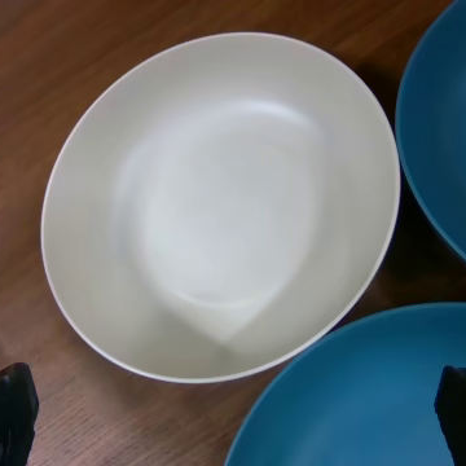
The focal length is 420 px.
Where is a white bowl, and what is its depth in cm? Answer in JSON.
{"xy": [219, 206], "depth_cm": 27.4}
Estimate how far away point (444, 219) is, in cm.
20.2
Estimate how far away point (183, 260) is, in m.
0.267
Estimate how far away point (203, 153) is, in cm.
28.9
